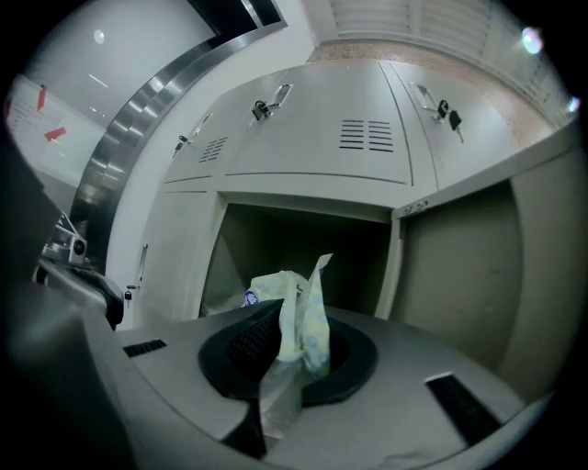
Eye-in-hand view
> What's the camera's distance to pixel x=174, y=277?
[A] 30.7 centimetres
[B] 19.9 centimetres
B
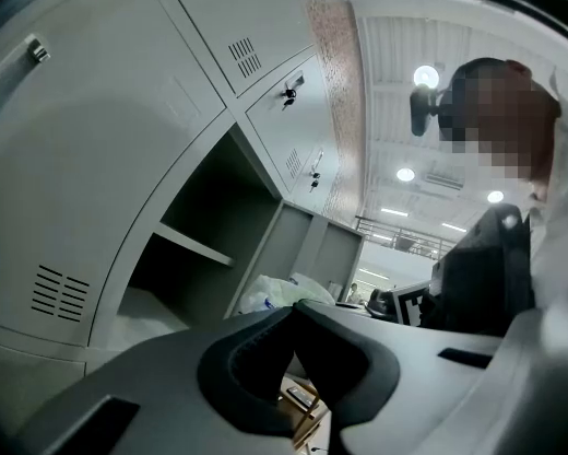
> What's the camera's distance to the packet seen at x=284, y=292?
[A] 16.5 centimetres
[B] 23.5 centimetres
B
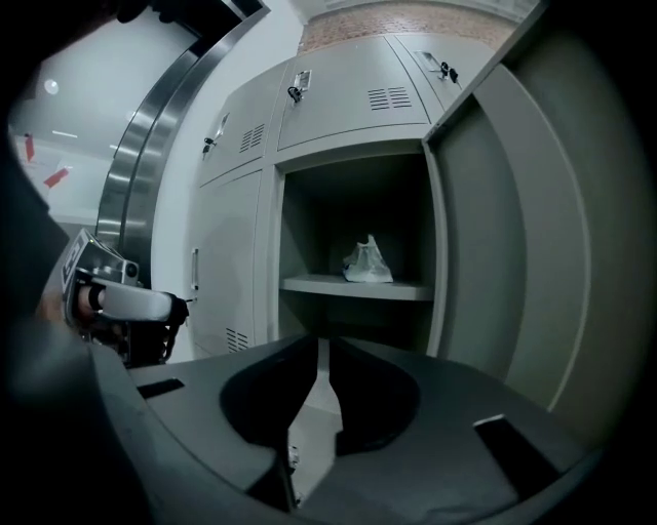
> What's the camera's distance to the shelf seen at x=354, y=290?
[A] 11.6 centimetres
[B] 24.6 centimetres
B
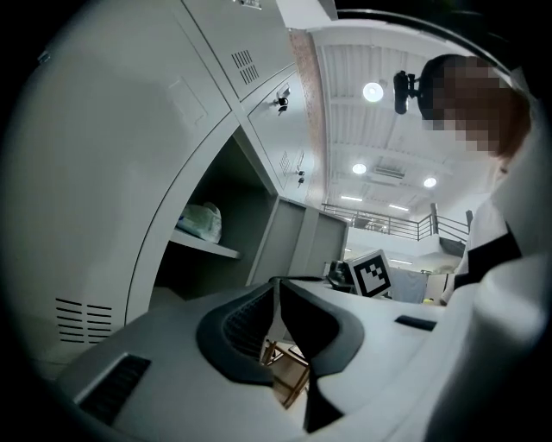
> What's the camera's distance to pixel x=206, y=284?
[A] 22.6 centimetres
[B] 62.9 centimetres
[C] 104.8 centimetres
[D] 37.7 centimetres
D
